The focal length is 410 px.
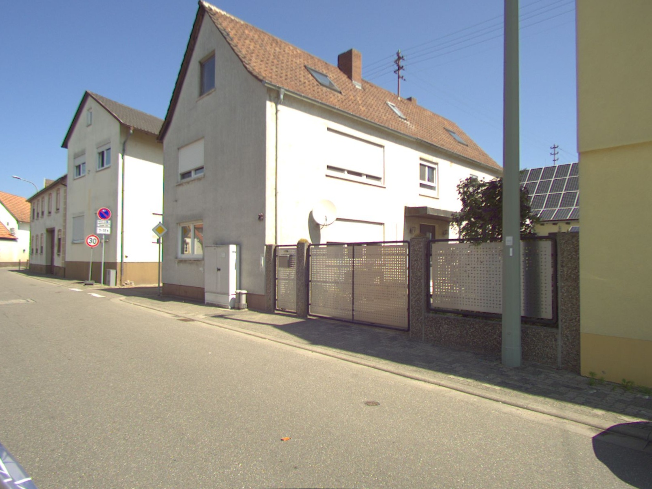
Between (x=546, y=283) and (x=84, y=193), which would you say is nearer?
(x=546, y=283)

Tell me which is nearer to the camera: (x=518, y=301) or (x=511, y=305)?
(x=518, y=301)

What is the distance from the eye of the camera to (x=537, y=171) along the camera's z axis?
112ft

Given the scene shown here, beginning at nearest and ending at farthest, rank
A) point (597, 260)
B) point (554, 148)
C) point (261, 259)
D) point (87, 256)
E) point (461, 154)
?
point (597, 260) → point (261, 259) → point (461, 154) → point (87, 256) → point (554, 148)

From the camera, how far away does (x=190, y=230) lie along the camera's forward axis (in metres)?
14.0

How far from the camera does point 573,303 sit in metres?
5.54

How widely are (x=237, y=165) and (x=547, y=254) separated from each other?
8.45 metres

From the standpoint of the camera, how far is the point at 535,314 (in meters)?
6.13

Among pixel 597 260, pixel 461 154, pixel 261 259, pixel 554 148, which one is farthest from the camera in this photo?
pixel 554 148

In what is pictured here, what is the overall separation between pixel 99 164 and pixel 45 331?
16.5 m

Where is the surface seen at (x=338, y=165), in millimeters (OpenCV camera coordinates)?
(394, -2428, 12812)

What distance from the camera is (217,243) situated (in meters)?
12.4

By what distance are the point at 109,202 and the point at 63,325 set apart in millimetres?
13352

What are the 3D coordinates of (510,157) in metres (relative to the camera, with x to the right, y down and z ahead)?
(2.62, -1.20, 5.89)

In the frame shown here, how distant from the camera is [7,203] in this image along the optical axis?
1985 inches

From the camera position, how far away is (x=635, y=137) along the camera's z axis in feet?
16.4

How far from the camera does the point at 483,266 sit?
21.5ft

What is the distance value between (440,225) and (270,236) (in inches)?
353

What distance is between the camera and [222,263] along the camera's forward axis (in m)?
11.4

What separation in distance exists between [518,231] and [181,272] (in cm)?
1155

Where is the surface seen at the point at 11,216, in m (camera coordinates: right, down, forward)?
(-38.92, -3.35, 48.96)

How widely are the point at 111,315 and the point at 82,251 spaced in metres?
14.9

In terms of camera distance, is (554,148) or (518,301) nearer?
(518,301)
